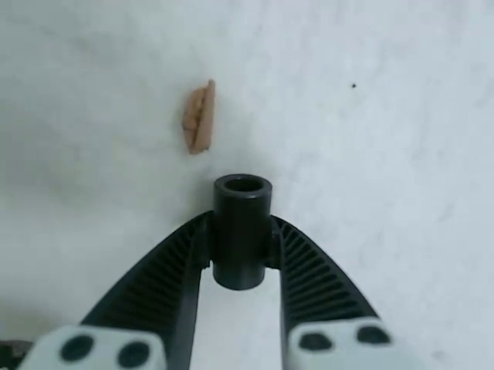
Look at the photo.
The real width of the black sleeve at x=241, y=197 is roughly two centimetres.
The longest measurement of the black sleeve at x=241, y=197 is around four centimetres.
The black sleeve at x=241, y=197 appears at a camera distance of eleven centimetres.
